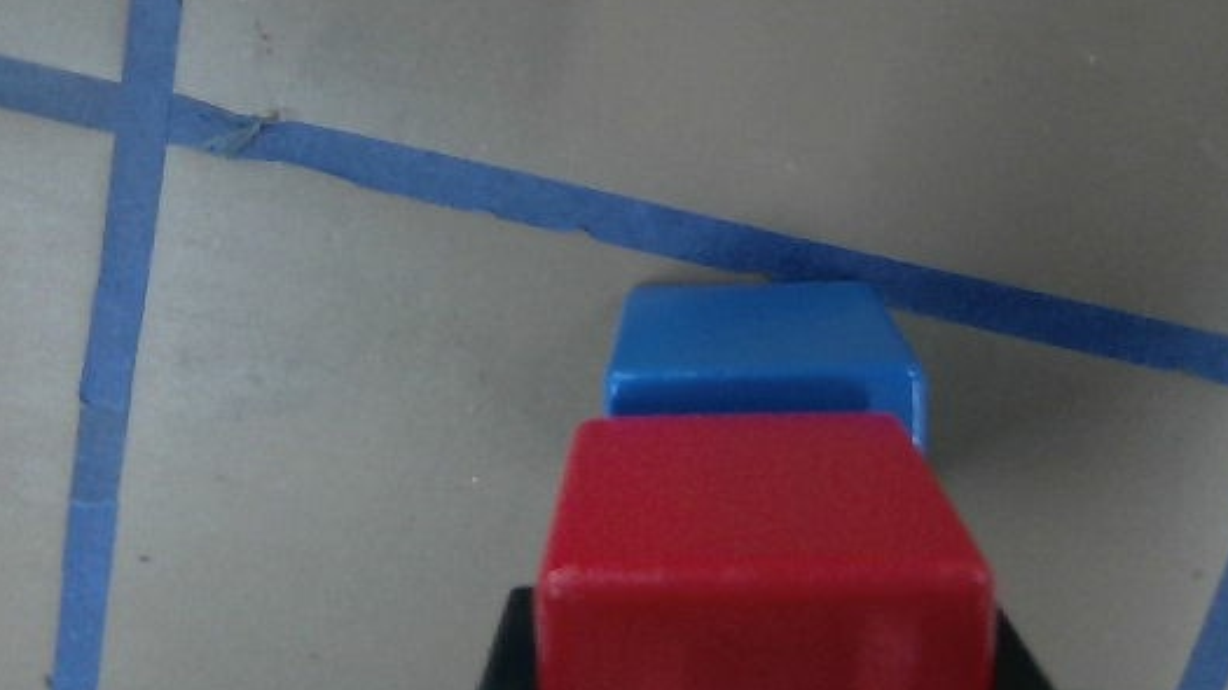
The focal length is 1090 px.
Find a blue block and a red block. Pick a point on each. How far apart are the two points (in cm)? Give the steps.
Blue block: pixel (766, 356), depth ≈ 17.1 cm
Red block: pixel (766, 602), depth ≈ 11.8 cm
Gap in the image plane ≈ 2.2 cm
Depth gap = 17.1 - 11.8 = 5.3 cm
Total distance = √(gap in the image plane² + depth gap²) = √(2.2² + 5.3²) = 5.7 cm
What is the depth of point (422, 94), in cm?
20.6
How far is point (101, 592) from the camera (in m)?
0.232
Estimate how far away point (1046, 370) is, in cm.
21.5
